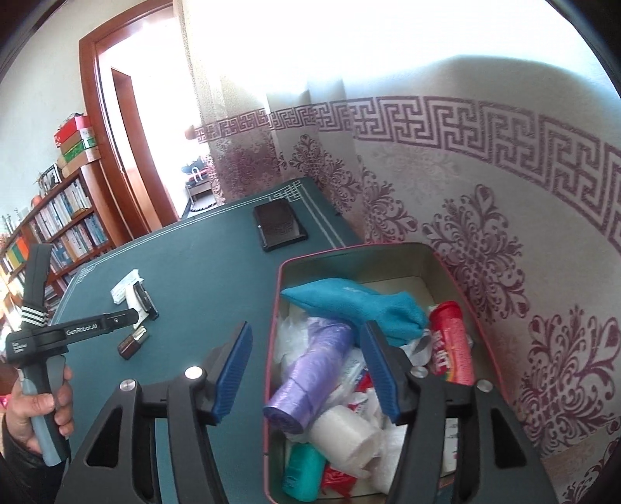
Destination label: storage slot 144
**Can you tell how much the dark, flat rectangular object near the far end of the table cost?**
No, I can't tell its price from a photo.

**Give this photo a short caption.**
Robot gripper above a cluttered bin on a table

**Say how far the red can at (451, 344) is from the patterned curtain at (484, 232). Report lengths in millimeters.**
About 103 mm, straight-line.

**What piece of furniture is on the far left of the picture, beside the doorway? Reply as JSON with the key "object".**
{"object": "bookshelf"}

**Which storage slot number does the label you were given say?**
The label says storage slot 144.

